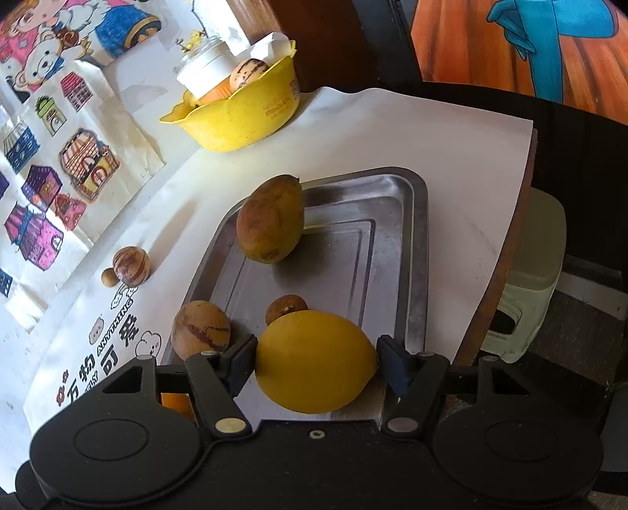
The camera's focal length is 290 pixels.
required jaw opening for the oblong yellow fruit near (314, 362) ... 5 centimeters.
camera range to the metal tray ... 20 centimeters.
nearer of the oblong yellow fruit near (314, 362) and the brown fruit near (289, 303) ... The oblong yellow fruit.
